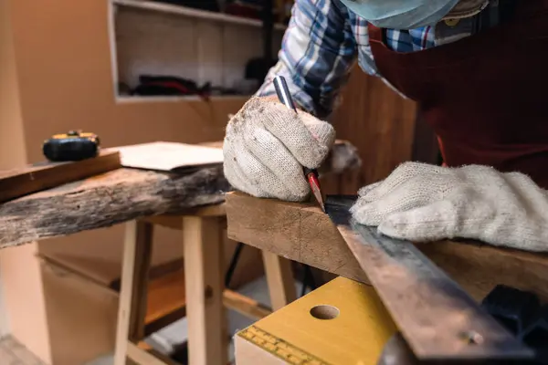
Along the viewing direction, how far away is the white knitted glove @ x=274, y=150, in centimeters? about 72.5 cm
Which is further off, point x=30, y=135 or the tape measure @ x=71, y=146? point x=30, y=135
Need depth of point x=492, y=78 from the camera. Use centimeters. about 78.9 cm
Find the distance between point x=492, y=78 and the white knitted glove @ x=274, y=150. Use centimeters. about 28.8 cm
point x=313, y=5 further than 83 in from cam no
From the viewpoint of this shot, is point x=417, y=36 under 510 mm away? no
